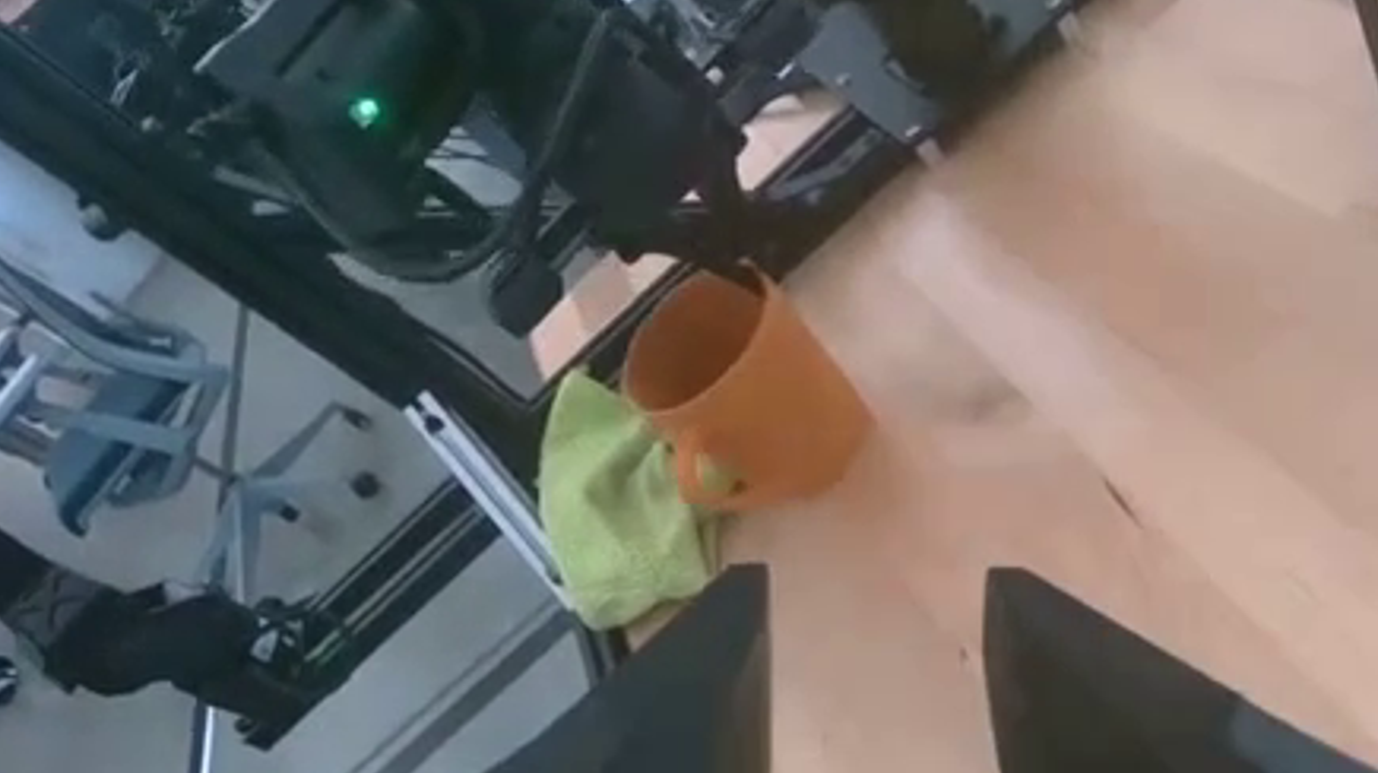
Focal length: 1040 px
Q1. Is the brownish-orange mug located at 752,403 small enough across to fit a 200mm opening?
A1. Yes.

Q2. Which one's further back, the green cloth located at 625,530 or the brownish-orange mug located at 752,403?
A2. green cloth

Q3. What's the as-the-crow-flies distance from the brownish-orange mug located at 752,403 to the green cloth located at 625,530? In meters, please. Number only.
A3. 0.130

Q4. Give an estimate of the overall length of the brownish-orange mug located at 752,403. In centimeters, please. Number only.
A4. 11.8

